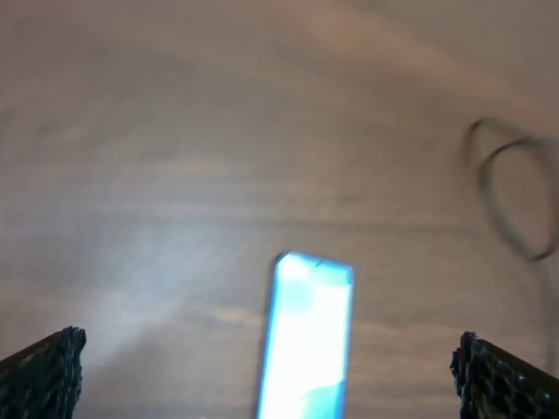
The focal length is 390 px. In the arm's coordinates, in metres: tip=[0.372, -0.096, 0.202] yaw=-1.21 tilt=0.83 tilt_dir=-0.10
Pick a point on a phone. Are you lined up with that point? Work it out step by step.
Phone: pixel (311, 296)
Spot straight below the gripper: (142, 333)
Gap right in the image ≈ 0.137 m
Gap up in the image ≈ 0.031 m
Image right, in the arm's axes = (cos(yaw), sin(yaw)) = (cos(-1.21), sin(-1.21)) = (0.353, -0.936)
Image up, in the arm's axes = (-sin(yaw), cos(yaw)) = (0.936, 0.353)
Move = gap right * image right + gap up * image up = 0.137 * (0.353, -0.936) + 0.031 * (0.936, 0.353) = (0.077, -0.117) m
Goal = tip + move = (0.372, -0.096) + (0.077, -0.117) = (0.449, -0.213) m
Length of the move = sqrt(0.077^2 + (-0.117)^2) = 0.140 m
Lined up (within 0.02 m)? 0.140 >= 0.02, so no
